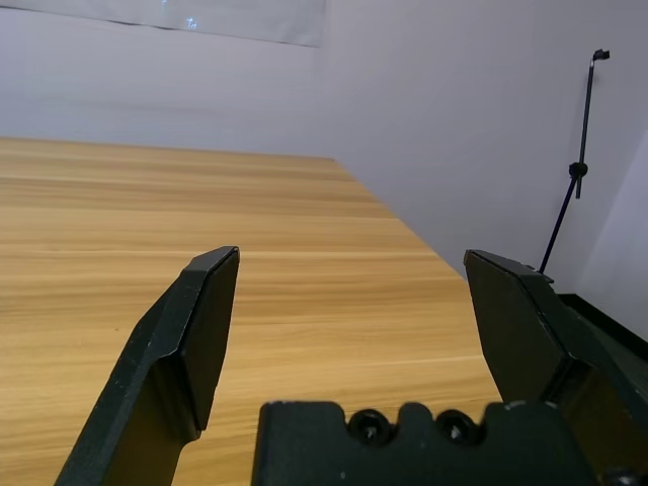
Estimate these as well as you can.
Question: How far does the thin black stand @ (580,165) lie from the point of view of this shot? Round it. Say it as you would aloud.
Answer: one hundred thirty-six centimetres

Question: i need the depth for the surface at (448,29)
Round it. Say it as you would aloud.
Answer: one hundred eleven centimetres

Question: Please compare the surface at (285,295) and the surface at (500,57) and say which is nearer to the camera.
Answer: the surface at (285,295)

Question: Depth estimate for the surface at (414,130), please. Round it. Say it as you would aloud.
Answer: one hundred twenty centimetres

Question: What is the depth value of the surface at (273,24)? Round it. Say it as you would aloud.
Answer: one hundred centimetres

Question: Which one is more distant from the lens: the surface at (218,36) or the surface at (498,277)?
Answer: the surface at (218,36)

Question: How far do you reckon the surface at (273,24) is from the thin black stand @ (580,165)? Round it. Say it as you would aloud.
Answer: one hundred eleven centimetres

